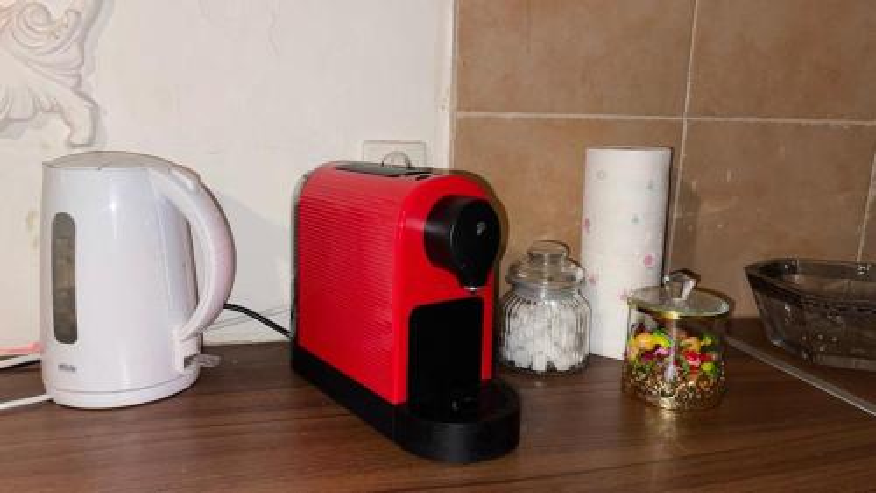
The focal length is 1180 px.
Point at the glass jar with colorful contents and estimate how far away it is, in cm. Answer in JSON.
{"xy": [675, 344], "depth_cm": 114.5}
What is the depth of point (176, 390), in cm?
111.6
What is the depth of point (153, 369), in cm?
109.1
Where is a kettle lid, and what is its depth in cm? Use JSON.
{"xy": [107, 162], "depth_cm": 108.3}
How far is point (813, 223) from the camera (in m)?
1.489
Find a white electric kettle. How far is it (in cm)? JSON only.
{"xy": [127, 278], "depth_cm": 106.9}
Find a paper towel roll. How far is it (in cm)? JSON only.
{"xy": [621, 234], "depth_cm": 124.6}
